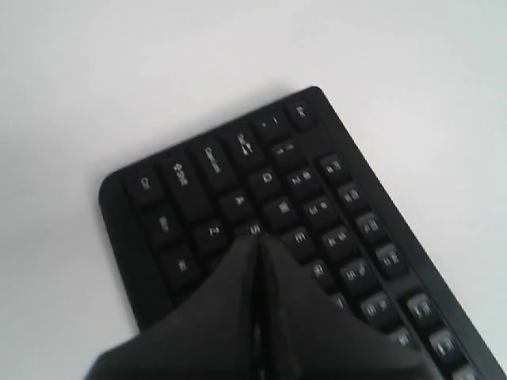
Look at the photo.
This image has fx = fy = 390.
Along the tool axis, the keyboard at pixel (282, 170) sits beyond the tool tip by 4 inches.
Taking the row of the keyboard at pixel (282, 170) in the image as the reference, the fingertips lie below it.
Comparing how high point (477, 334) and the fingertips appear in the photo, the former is lower.
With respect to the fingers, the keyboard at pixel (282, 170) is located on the right.
